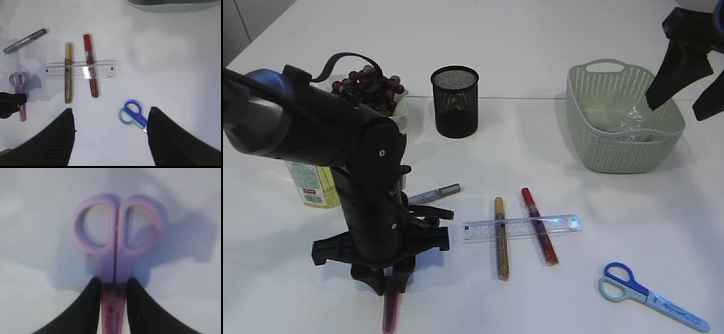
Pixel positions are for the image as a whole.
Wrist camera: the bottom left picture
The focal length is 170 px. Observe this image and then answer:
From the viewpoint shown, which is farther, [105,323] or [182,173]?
[105,323]

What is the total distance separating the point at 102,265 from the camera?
0.348 feet

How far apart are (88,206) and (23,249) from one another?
5.2cm

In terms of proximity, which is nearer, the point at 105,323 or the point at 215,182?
the point at 215,182

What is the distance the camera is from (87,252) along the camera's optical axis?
10.4cm

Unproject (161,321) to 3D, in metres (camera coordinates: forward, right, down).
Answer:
(0.070, 0.021, 0.031)

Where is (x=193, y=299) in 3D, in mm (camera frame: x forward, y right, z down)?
(123, 59, 39)

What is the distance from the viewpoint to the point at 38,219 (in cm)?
10.2

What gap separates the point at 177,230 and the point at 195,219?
0.037 ft

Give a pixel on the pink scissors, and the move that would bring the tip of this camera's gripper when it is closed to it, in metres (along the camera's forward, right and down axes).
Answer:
(115, 251), offset (-0.016, 0.001, -0.028)

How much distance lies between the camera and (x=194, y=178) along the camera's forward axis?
0.092 m

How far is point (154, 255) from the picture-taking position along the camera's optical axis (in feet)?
0.360

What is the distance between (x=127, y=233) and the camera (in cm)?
10.2

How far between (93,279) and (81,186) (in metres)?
0.058

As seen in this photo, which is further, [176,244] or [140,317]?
[176,244]

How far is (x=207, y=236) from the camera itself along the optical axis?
4.10 inches

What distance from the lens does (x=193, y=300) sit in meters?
0.123

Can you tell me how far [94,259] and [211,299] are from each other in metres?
0.088
